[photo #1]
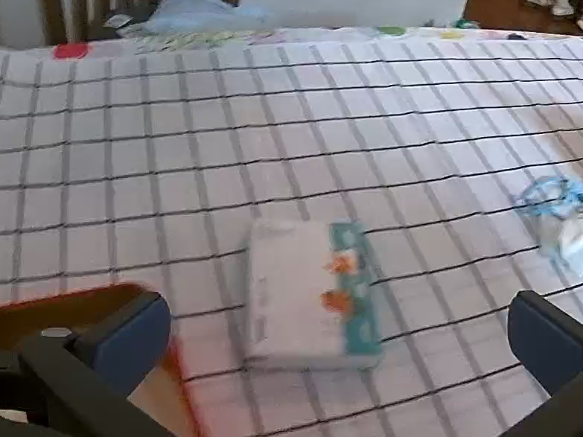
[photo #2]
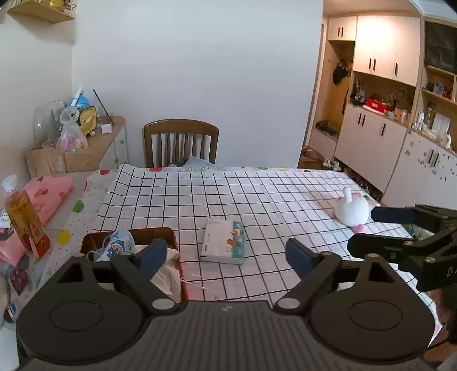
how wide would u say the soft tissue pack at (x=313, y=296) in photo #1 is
I'd put it at 8.6 cm.

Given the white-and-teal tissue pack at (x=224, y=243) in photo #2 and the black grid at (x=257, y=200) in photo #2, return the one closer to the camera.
The white-and-teal tissue pack, it seems.

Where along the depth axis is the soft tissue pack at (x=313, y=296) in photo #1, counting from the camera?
The soft tissue pack at (x=313, y=296) in photo #1 sits about 35.9 cm away.

